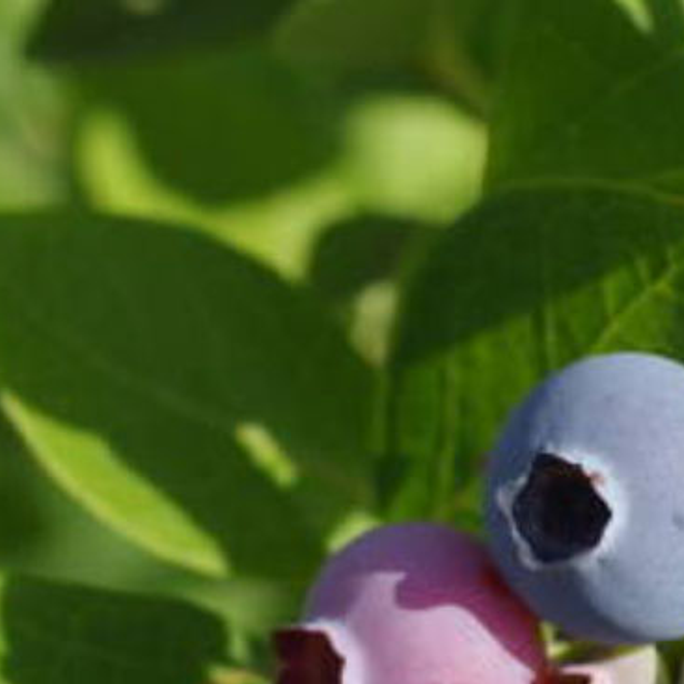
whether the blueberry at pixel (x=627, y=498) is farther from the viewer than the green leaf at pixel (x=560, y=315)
No.

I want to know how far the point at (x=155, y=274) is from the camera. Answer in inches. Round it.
The point at (x=155, y=274) sits about 8 inches away.

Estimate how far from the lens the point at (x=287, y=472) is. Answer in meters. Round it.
0.21 meters or so.

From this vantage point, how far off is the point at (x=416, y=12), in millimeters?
I'd say 242 millimeters.

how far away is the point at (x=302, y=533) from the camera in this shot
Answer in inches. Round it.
8 inches from the camera.

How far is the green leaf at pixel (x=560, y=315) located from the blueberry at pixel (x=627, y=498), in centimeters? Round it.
Around 3 centimeters.

